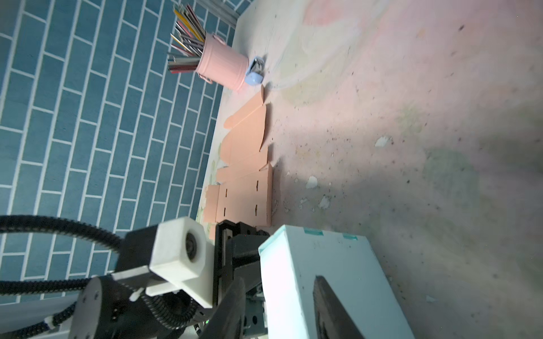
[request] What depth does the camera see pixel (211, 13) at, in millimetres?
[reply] 667
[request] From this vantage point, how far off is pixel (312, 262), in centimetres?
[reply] 13.2
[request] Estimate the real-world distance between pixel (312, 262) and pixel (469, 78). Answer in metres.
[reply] 0.189
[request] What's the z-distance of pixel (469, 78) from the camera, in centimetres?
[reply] 15.7
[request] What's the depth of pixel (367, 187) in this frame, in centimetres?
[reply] 20.9
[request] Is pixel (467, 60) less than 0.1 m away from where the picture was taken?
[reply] No.
